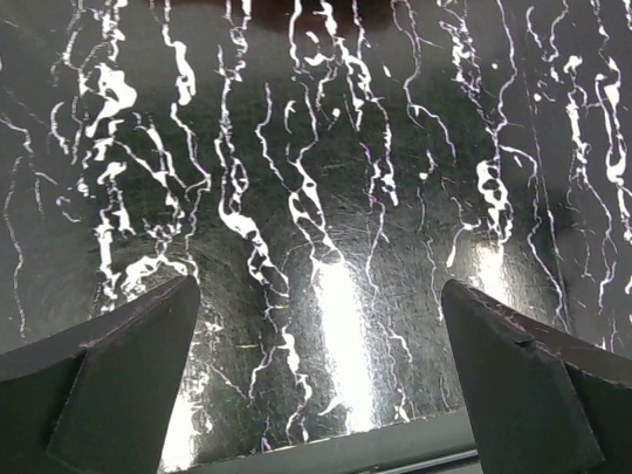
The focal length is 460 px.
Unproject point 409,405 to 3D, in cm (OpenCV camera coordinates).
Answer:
(7.5, 13.5, 36.4)

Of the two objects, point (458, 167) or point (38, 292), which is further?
point (458, 167)

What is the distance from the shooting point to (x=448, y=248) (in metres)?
0.382

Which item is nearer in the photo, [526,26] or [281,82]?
[281,82]

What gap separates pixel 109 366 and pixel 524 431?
86 millimetres

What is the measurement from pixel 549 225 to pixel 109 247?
366 mm

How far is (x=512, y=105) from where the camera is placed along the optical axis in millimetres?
404

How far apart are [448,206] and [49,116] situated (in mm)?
323

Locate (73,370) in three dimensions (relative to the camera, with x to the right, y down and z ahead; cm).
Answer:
(-4.2, 2.3, 7.9)

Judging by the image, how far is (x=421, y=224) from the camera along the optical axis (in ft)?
1.248

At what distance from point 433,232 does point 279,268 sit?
0.435 feet

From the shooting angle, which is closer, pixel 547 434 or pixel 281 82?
pixel 547 434

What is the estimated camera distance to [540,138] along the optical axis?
405mm

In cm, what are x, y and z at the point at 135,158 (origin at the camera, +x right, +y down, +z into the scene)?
(-13.9, -6.0, 35.1)

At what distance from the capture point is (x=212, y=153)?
360 millimetres

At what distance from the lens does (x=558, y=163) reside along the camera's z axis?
40.5 centimetres

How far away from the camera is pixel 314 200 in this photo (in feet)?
1.210

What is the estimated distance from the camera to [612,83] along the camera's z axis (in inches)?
16.62

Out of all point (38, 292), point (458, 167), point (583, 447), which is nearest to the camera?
point (583, 447)

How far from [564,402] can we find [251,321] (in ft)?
0.956

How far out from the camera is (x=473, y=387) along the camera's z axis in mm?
124

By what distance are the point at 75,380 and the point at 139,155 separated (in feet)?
0.990

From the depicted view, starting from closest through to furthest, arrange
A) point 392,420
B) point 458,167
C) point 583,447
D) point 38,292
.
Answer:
point 583,447 → point 38,292 → point 392,420 → point 458,167
